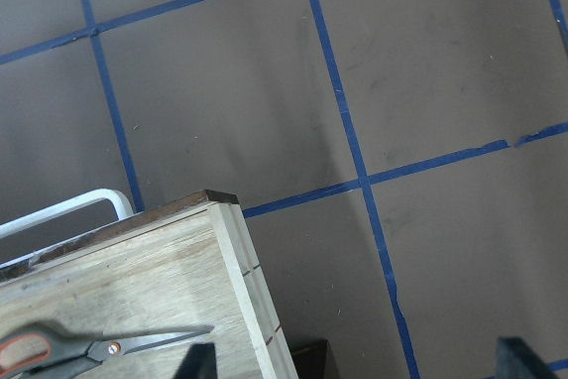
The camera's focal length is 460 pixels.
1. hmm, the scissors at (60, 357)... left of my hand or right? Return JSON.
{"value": "left"}
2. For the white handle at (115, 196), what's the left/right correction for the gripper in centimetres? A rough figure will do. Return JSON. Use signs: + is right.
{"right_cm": -17}
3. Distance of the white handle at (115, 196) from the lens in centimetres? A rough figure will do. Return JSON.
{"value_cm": 36}
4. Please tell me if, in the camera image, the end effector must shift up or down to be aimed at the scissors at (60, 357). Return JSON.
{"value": "down"}
